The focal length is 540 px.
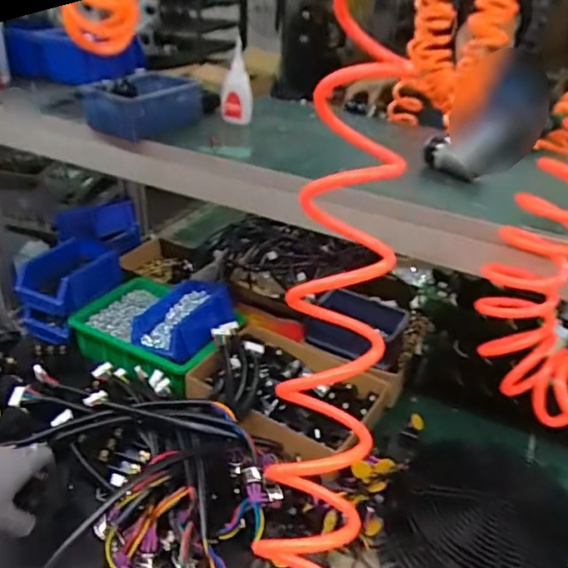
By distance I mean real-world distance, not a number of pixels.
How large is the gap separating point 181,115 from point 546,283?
1.578 feet

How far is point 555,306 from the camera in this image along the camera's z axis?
0.48m

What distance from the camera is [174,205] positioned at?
130.9cm

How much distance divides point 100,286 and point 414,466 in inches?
24.39

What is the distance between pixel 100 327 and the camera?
0.91m

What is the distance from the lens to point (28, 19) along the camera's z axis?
30.22 inches

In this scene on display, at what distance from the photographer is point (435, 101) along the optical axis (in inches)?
36.18

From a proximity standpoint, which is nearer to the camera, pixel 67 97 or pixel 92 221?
pixel 67 97

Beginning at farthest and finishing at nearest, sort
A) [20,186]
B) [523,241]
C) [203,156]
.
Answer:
[20,186] > [203,156] > [523,241]

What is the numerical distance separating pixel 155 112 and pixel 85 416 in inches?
15.93

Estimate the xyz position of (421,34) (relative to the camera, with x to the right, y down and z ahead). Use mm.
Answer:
(232, -423, 920)

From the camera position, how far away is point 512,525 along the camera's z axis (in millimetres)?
639

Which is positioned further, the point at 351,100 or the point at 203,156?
the point at 351,100

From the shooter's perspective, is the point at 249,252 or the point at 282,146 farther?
the point at 249,252

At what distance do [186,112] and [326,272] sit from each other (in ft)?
1.43

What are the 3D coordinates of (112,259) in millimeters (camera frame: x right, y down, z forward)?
(-308, -44, 972)

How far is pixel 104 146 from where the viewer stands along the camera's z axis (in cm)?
68.3

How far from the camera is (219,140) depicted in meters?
0.69

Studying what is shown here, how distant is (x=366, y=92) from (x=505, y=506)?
4.882ft

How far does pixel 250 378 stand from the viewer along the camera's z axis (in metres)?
0.83

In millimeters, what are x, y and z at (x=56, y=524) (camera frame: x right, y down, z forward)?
(-252, 265, 599)

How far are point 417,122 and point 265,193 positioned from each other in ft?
1.56

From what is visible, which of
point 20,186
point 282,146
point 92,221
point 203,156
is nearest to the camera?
point 203,156
